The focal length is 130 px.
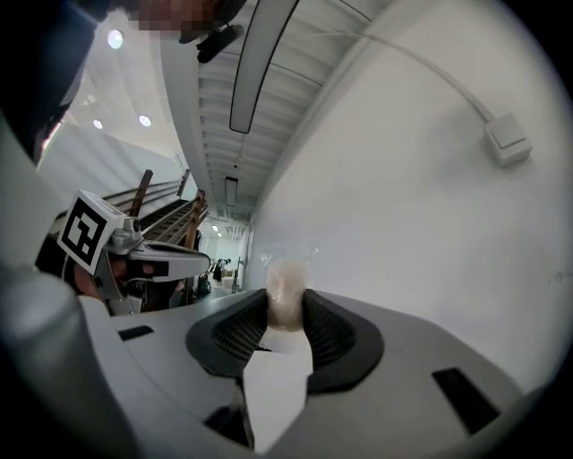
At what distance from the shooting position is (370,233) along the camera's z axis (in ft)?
1.298

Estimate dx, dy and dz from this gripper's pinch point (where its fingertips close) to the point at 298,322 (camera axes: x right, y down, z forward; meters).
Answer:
(0.018, 0.026, -0.008)

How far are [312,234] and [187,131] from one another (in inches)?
70.31

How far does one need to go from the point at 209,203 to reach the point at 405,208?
4.072m

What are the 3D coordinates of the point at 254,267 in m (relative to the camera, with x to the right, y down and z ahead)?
(-0.538, 0.713, 2.266)

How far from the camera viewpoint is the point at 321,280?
0.582m

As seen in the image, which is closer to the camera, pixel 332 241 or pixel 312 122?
pixel 332 241

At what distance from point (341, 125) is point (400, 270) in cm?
72.1

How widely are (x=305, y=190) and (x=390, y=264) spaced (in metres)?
0.697

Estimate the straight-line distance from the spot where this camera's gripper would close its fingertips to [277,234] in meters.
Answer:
1.255

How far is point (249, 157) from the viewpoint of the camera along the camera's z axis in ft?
6.351

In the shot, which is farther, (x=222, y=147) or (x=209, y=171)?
(x=209, y=171)

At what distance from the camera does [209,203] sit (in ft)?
11.729

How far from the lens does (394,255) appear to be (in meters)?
0.306

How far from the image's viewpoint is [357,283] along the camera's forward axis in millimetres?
402

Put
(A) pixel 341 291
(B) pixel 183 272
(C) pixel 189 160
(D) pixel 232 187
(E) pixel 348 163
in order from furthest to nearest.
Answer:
(D) pixel 232 187
(C) pixel 189 160
(E) pixel 348 163
(A) pixel 341 291
(B) pixel 183 272

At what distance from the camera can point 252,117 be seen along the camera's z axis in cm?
94.2

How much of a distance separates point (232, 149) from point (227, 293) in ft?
13.149

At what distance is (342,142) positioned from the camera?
57.8 centimetres

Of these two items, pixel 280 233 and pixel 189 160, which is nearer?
pixel 280 233

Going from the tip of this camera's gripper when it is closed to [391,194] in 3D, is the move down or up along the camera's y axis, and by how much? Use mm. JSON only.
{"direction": "up", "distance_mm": 146}

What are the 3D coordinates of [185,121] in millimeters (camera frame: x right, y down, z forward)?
(-1084, -1140, 1046)

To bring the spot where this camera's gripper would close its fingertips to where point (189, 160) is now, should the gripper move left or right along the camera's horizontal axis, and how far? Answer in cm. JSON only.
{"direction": "left", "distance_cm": 144.9}

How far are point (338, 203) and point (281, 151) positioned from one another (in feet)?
5.181

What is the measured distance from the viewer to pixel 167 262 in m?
0.119

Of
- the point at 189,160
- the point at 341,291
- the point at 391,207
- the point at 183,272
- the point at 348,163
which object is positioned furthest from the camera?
the point at 189,160

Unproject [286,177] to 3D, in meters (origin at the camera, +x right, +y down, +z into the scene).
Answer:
(0.013, -0.511, 1.351)
